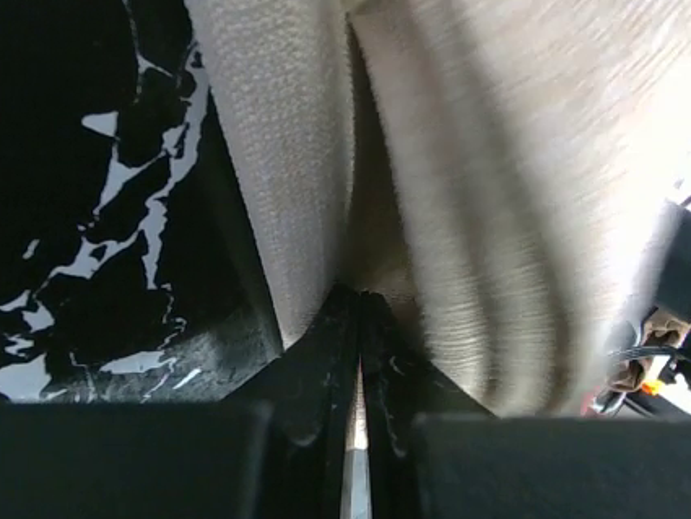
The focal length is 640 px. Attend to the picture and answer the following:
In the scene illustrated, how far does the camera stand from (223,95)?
8.4cm

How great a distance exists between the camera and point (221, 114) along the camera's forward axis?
8.7 cm

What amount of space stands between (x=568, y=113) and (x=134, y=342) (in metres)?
0.079

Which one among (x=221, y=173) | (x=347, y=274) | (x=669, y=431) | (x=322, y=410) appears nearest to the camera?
(x=669, y=431)

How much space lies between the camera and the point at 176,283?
107 mm

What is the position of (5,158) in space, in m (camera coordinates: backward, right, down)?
(-0.071, -0.038, -0.011)

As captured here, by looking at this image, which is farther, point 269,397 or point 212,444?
point 269,397

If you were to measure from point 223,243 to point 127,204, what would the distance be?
0.024 meters

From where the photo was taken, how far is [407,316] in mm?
135

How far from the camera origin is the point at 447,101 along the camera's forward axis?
0.323 ft

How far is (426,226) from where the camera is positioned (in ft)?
0.382

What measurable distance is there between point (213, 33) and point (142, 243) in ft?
0.112

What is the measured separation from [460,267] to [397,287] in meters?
0.021

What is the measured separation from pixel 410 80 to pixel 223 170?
33mm

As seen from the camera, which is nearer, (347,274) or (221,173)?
(221,173)

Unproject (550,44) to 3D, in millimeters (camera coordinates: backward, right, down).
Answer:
(-90, 30, -31)

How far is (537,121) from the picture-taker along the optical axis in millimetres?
97

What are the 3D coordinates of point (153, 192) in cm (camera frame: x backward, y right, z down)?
(-9.1, -2.7, -1.0)

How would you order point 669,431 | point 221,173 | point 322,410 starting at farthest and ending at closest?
point 221,173
point 322,410
point 669,431

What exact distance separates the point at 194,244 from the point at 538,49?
0.203 ft

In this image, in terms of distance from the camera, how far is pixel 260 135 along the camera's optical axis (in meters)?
0.092

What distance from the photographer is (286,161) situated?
0.098 metres

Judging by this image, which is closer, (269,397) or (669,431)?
(669,431)
